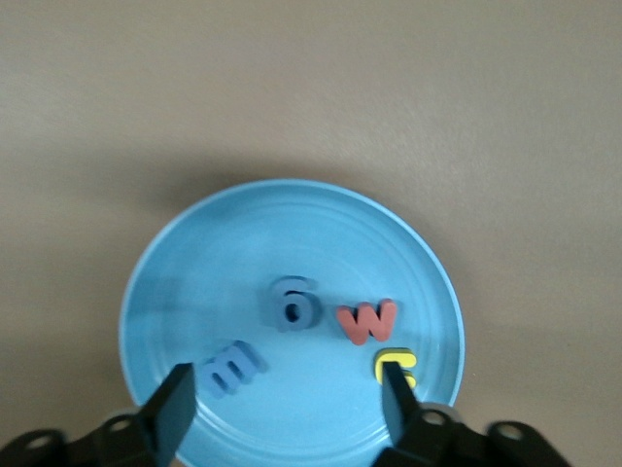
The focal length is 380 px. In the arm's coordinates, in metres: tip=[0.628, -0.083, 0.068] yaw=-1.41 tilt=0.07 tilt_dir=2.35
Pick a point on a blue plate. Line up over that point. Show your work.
Blue plate: pixel (199, 296)
Going straight down, the gripper lands at: (300, 319)
Error right in the image ≈ -0.062 m
Error up in the image ≈ 0.012 m
Image right, in the arm's axes = (cos(yaw), sin(yaw)) = (cos(-1.41), sin(-1.41)) = (0.160, -0.987)
Image up, in the arm's axes = (-sin(yaw), cos(yaw)) = (0.987, 0.160)
Move = error right · image right + error up · image up = -0.062 · (0.160, -0.987) + 0.012 · (0.987, 0.160) = (0.002, 0.063) m
Target = tip + move = (0.628, -0.083) + (0.002, 0.063) = (0.630, -0.020) m
Distance to move = √(0.002² + 0.063²) = 0.063 m
Lined up already (within 0.02 m)? 0.063 ≥ 0.02, so no
